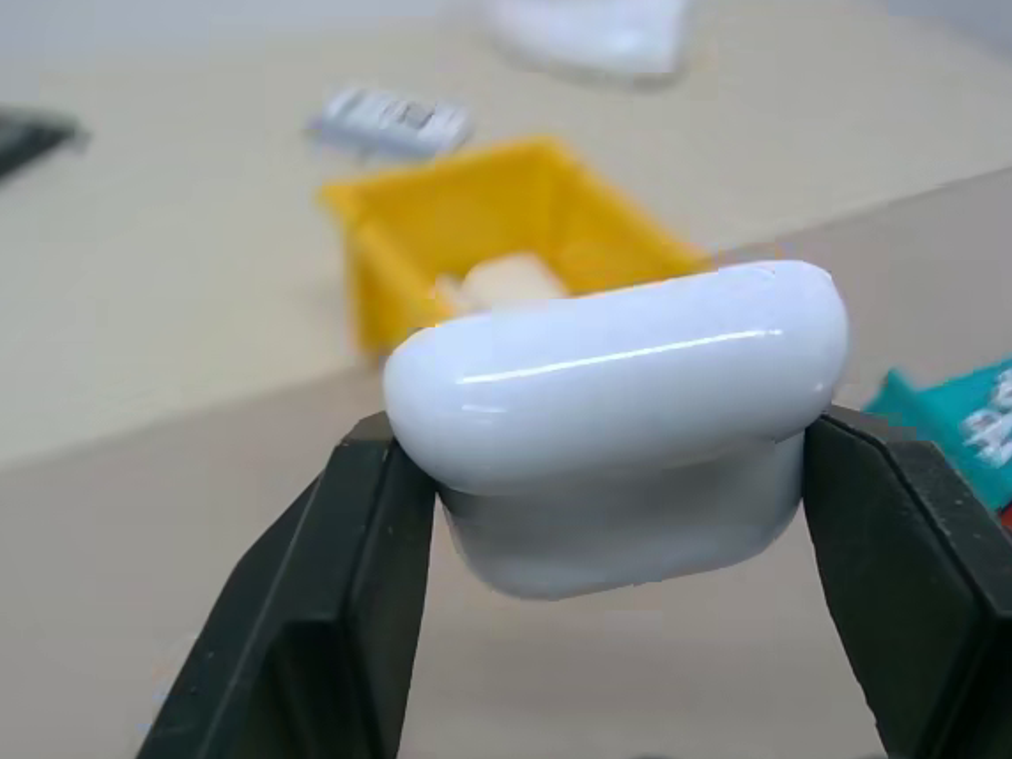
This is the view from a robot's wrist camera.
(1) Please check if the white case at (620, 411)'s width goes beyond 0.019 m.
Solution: yep
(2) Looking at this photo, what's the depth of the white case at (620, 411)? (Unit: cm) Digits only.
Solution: 7
